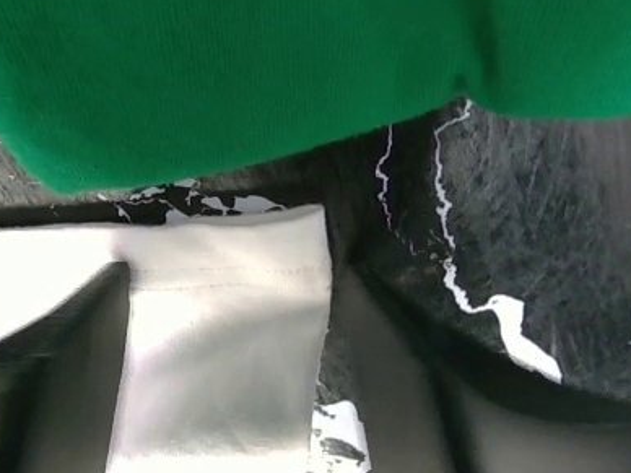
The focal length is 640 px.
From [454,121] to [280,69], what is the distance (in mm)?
53

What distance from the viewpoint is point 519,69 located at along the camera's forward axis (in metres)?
0.092

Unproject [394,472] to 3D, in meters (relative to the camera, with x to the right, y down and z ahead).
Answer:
(0.013, 0.038, 0.108)

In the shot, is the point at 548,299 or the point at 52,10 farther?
the point at 548,299

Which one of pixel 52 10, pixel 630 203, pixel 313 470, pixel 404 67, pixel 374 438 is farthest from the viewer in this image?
pixel 313 470

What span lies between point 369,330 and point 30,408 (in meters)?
0.066

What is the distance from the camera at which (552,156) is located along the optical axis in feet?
0.453

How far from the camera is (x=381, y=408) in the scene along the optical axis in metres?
0.117

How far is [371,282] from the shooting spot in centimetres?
13.6

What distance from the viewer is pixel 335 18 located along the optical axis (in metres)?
0.087

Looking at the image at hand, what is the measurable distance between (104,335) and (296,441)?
7.7 cm

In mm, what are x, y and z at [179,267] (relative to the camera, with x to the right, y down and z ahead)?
(-32, 7, 148)

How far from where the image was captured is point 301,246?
146mm

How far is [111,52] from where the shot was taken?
8.1 centimetres

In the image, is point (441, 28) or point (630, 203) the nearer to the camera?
point (441, 28)

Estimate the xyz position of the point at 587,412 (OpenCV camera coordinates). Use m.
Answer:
(0.028, 0.018, 0.071)

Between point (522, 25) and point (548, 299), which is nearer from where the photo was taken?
point (522, 25)

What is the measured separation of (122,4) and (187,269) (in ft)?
0.268

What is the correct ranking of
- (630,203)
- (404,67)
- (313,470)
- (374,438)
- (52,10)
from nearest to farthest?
(52,10), (404,67), (374,438), (630,203), (313,470)

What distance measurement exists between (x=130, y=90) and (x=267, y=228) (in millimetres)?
62

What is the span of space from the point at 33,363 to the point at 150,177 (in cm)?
3.6

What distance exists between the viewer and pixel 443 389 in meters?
0.083

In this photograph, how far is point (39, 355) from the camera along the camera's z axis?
0.089 meters
